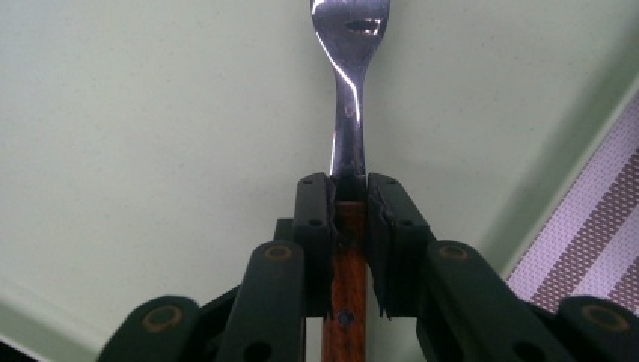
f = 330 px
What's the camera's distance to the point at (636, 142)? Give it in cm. 11.7cm
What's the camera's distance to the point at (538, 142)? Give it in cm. 11.8cm
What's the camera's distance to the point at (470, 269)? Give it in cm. 6.5cm
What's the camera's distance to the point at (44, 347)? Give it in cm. 14.8cm
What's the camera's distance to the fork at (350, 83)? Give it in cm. 9.1cm
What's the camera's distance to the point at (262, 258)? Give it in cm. 6.9cm
